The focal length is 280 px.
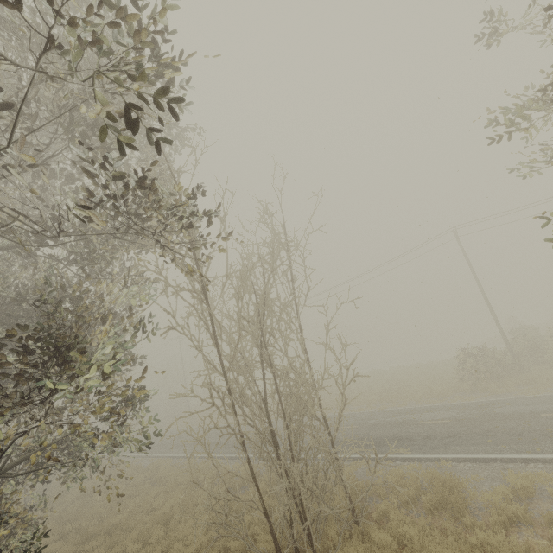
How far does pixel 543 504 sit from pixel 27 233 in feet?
48.0

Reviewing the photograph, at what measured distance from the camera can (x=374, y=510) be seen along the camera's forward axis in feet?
29.0

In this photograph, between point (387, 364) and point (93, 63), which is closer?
point (93, 63)

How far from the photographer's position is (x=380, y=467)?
11445 millimetres

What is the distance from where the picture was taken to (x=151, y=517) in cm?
1127

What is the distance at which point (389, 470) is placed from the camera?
32.8ft

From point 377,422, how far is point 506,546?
10.8m

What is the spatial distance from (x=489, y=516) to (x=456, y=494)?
89 centimetres

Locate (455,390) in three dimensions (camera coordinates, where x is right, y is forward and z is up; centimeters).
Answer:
(1250, 1928, -792)

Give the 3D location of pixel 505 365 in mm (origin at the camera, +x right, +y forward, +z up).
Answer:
(15524, 18781, -6016)

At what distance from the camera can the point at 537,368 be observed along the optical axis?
61.8 ft

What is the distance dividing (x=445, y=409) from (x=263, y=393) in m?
34.5

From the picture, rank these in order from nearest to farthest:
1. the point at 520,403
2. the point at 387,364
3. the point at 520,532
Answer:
the point at 520,532
the point at 520,403
the point at 387,364

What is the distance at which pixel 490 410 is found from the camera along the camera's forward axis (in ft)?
44.8

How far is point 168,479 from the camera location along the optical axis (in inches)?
627

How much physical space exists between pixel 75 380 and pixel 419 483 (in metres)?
11.2

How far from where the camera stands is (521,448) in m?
9.80

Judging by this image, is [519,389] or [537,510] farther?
[519,389]

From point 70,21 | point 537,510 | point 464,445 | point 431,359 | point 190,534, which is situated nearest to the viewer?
point 70,21

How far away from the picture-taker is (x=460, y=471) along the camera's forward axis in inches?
381

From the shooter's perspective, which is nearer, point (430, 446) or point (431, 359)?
point (430, 446)

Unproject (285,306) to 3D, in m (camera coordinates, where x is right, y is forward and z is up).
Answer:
(0.30, 9.27, -1.00)

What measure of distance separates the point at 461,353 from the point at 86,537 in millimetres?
23313
